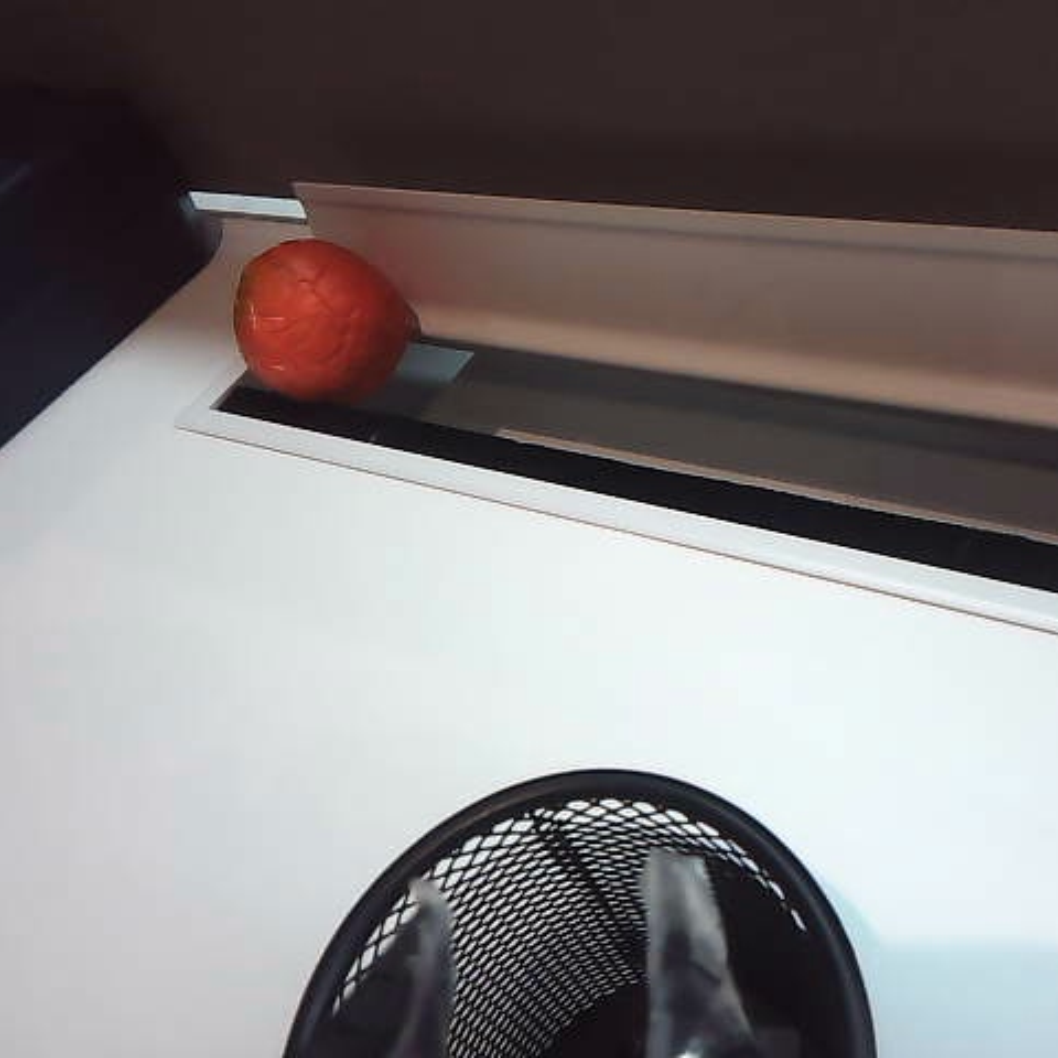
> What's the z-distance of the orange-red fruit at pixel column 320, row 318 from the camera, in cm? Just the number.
42.9
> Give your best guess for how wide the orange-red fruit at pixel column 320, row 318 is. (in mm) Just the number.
77
